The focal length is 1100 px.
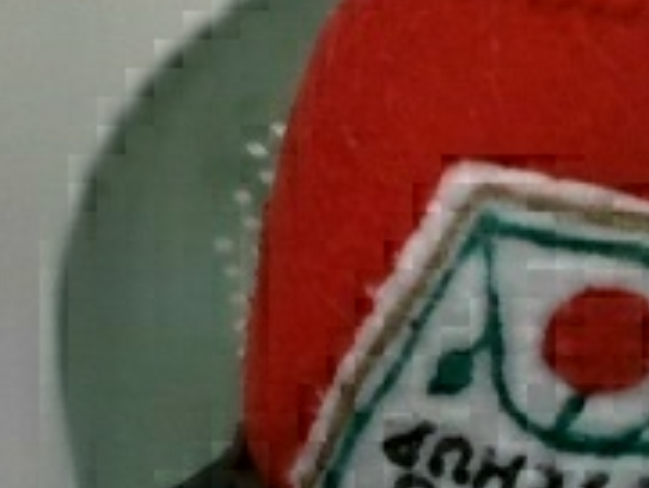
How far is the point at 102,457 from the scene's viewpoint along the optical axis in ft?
0.852

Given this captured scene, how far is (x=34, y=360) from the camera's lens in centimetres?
25.9

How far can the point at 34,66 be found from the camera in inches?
10.21

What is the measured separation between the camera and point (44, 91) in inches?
10.22

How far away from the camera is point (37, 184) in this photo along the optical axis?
259 mm

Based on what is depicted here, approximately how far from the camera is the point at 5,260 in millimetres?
258
